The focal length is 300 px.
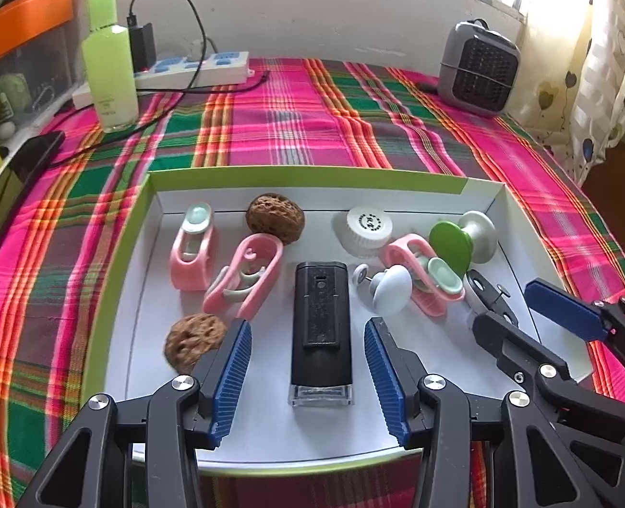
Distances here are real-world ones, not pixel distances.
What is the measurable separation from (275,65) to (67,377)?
441mm

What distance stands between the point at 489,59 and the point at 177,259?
42.9cm

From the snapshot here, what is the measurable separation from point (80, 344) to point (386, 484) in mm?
167

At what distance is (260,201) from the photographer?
0.153 m

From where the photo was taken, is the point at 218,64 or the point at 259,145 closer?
the point at 259,145

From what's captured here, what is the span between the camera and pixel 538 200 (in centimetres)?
24.1

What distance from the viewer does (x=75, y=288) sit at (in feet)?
0.445

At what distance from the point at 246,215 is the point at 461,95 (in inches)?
14.12

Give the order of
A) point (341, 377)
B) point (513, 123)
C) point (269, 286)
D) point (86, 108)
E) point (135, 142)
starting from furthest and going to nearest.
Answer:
point (513, 123) > point (86, 108) > point (135, 142) > point (269, 286) > point (341, 377)

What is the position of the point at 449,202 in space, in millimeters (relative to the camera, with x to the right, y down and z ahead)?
(98, -36, 193)

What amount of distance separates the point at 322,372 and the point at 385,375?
2.8 centimetres

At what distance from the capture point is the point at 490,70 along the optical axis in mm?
293

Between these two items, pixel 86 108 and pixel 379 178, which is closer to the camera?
pixel 379 178

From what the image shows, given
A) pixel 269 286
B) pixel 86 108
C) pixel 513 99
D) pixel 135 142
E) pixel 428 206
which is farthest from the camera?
pixel 513 99

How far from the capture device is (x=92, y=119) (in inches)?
10.14

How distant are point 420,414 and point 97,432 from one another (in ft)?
0.285

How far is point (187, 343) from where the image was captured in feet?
0.344

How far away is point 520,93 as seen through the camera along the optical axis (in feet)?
1.626

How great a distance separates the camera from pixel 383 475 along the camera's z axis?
102mm

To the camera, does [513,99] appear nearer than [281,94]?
No

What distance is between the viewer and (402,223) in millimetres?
191

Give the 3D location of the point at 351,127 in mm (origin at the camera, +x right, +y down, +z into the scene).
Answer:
(36, -117, 255)

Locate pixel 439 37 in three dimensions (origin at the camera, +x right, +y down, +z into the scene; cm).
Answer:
(26.5, -44.3, 44.7)
